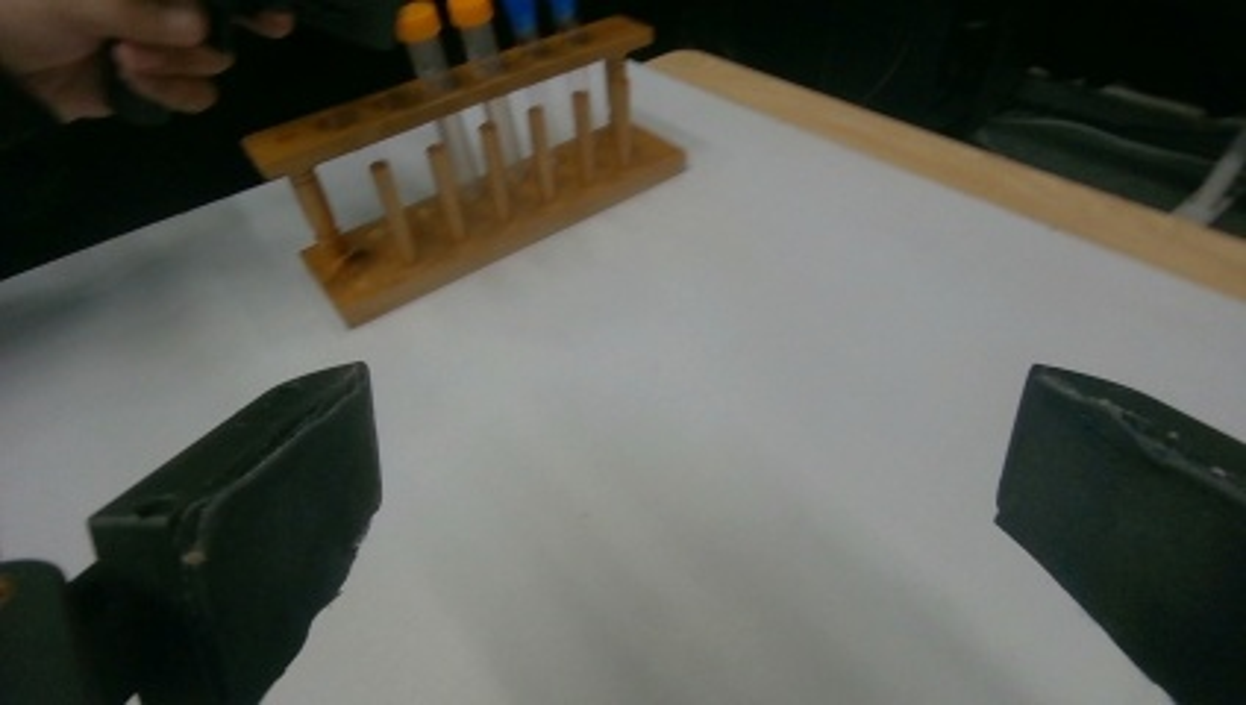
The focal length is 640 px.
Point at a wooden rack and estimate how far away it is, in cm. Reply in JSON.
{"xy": [383, 262], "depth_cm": 35.0}
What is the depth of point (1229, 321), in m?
0.31
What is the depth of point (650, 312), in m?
0.33
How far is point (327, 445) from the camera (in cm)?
7.5
